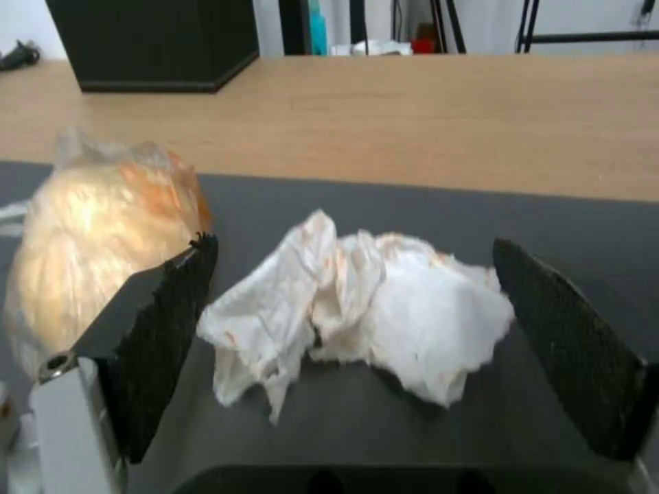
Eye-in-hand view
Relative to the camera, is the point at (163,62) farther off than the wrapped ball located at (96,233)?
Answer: Yes
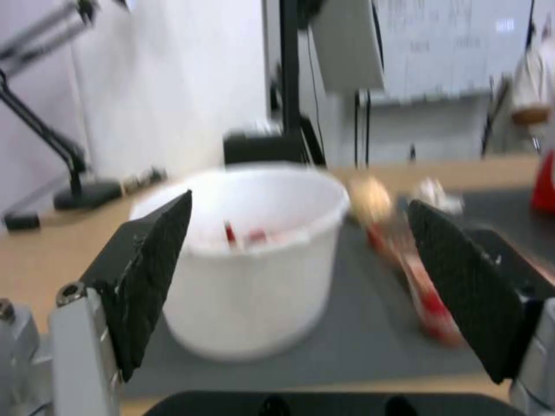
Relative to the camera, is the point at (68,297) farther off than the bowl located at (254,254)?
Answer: No
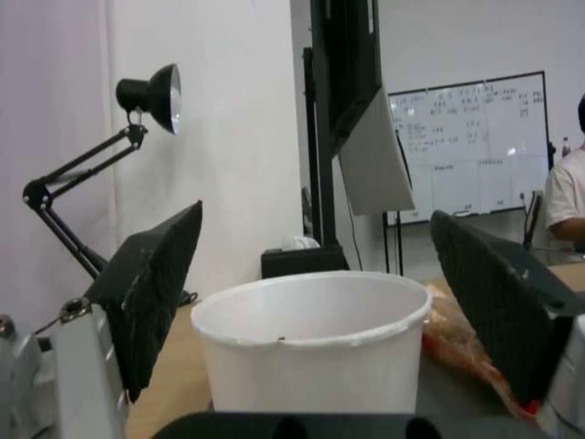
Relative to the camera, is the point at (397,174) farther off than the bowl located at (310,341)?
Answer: Yes
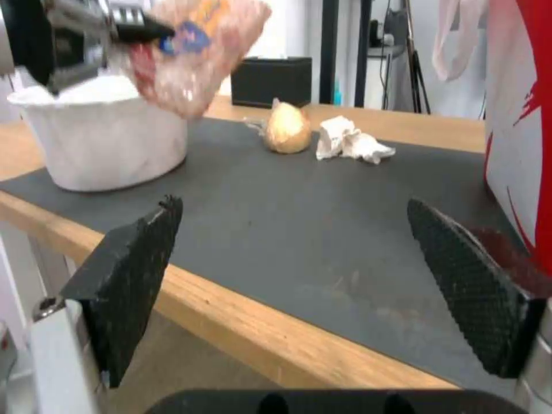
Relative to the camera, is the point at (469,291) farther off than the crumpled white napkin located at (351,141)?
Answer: No
